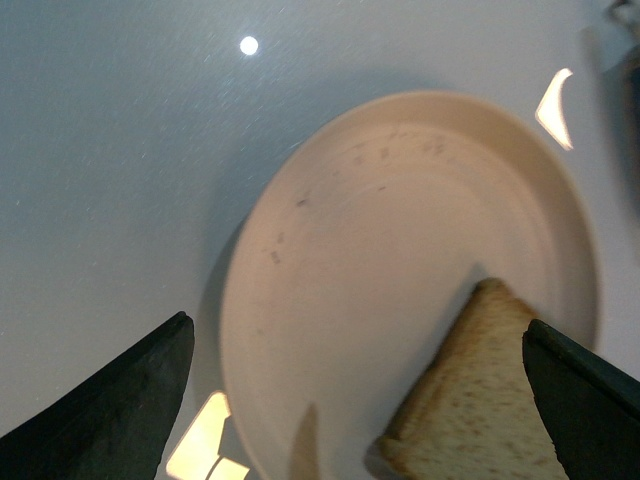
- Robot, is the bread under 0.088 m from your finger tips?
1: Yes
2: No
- 2
